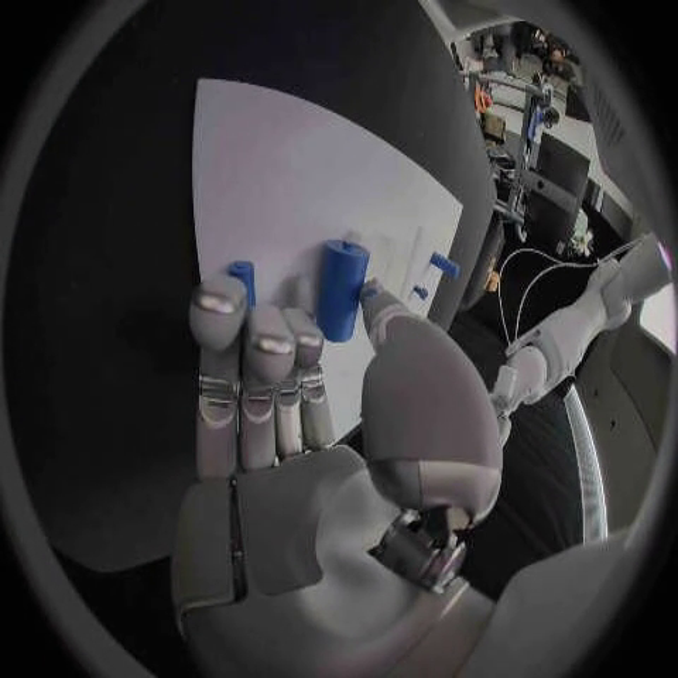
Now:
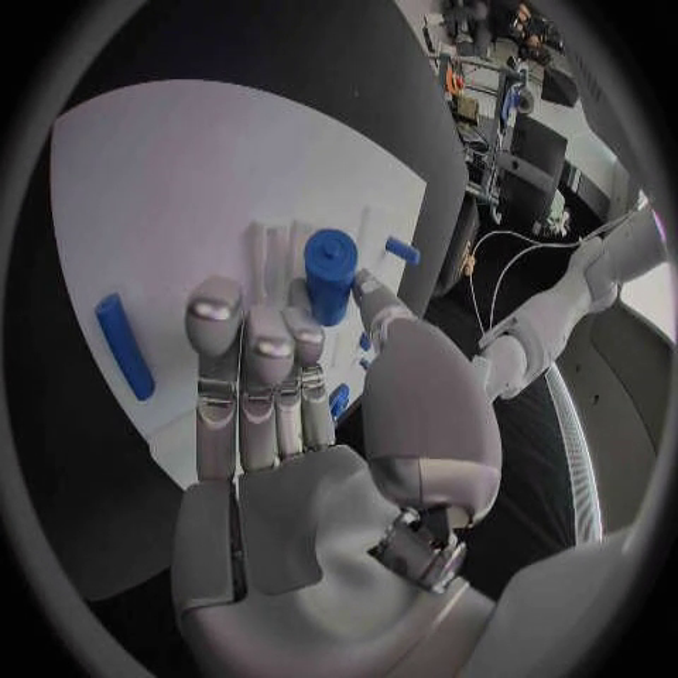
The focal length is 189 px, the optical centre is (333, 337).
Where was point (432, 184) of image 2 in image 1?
[466, 203]
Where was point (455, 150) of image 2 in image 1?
[485, 168]
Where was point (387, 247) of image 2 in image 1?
[432, 262]
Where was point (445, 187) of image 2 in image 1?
[477, 205]
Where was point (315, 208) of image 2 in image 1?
[387, 225]
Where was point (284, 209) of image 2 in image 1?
[368, 223]
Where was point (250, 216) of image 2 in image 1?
[346, 225]
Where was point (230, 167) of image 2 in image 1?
[338, 184]
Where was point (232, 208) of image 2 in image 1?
[335, 216]
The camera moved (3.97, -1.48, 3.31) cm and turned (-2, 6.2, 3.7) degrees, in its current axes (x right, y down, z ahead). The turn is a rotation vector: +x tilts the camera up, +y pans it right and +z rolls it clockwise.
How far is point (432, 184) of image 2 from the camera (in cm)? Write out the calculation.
Match in image 1: (466, 203)
Lens distortion: too large to triangulate
Estimated depth ≈ 25.9 cm
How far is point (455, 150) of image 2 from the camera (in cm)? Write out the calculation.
Match in image 1: (485, 168)
Lens distortion: too large to triangulate
Estimated depth ≈ 27.3 cm
